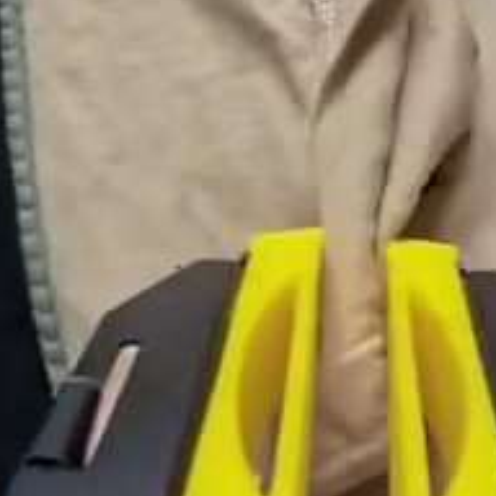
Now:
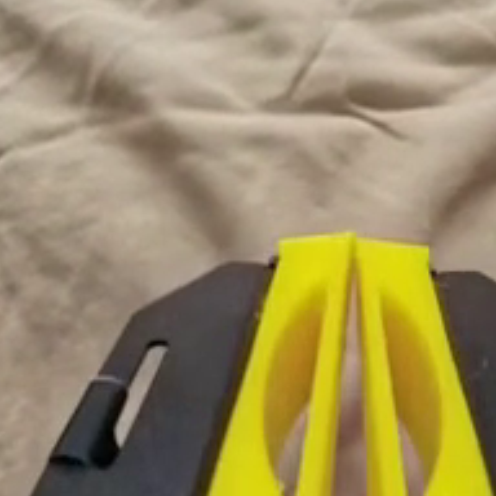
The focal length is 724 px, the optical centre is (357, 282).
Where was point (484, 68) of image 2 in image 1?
out of view
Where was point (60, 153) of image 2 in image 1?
out of view
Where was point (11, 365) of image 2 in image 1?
out of view
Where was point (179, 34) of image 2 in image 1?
out of view
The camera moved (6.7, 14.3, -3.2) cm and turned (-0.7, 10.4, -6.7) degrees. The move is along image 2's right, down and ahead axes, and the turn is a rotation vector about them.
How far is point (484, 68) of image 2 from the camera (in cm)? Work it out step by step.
Same point in image 1: out of view, so can't triangulate
Depth by eye ~ 23.1 cm
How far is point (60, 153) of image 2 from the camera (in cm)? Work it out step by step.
Same point in image 1: out of view, so can't triangulate
Depth by eye ~ 20.3 cm
